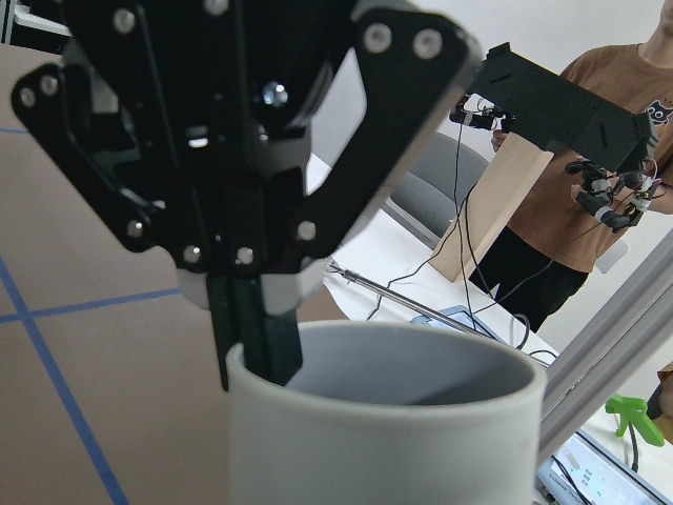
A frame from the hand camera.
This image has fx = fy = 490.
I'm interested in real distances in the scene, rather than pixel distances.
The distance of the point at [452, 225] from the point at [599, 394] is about 810 mm.
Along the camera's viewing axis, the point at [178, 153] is 138 mm out.
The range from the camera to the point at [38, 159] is 729 mm.
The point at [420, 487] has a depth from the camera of 121 mm.
